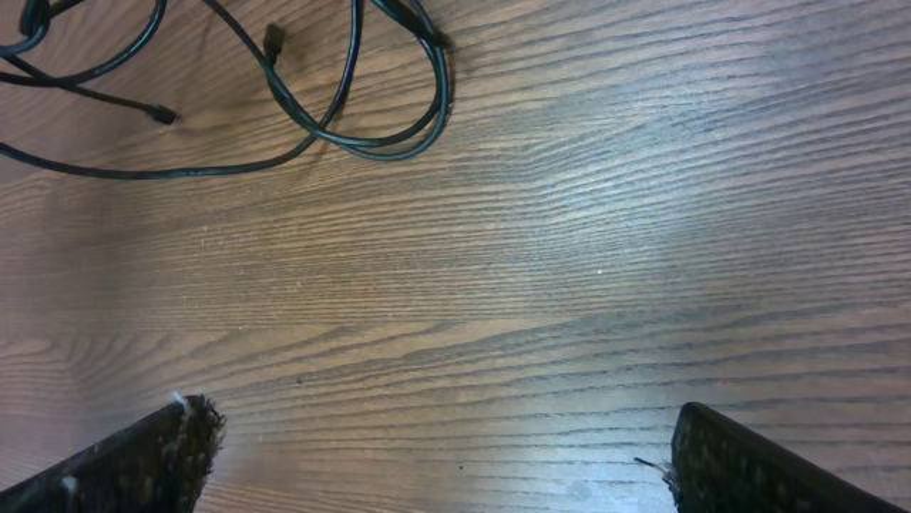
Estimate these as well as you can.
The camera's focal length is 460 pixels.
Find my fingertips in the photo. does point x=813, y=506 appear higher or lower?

lower

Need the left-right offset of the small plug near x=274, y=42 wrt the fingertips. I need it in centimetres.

12.0 centimetres to the left

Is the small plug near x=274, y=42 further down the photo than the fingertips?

no

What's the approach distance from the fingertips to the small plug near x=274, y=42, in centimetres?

26.4 centimetres

